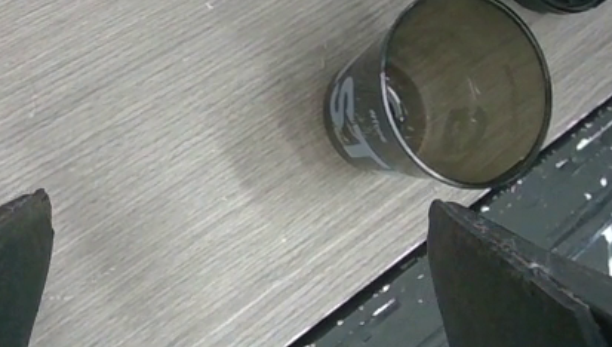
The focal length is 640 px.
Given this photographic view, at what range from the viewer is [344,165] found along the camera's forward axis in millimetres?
361

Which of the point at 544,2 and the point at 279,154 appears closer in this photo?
the point at 279,154

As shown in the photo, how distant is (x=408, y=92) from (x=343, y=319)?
0.431 ft

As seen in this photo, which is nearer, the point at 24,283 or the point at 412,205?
the point at 24,283

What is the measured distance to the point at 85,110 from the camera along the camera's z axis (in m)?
0.31

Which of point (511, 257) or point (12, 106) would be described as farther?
point (12, 106)

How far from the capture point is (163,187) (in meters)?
0.32

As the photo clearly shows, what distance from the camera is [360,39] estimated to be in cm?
37.1

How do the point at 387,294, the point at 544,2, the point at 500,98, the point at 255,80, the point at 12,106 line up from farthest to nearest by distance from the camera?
1. the point at 544,2
2. the point at 387,294
3. the point at 255,80
4. the point at 500,98
5. the point at 12,106

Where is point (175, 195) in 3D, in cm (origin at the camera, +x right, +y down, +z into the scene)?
(-6.7, 1.1, 32.3)

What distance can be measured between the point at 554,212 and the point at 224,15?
0.24 meters

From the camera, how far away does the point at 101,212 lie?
12.11 inches

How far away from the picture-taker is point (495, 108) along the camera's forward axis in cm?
32.0

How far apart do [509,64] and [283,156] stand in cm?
12.2

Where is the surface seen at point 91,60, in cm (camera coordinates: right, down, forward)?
(-10.8, -5.7, 30.9)

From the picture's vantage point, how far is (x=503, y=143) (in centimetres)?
30.9

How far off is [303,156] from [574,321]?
268 mm

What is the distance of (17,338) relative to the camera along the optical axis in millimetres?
124

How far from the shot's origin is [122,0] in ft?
1.04

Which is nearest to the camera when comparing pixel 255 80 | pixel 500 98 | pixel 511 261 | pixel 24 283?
pixel 511 261

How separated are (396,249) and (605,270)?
14.6 centimetres

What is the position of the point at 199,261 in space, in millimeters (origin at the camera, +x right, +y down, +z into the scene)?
(-55, 44, 326)

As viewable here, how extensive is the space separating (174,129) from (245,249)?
7.2cm
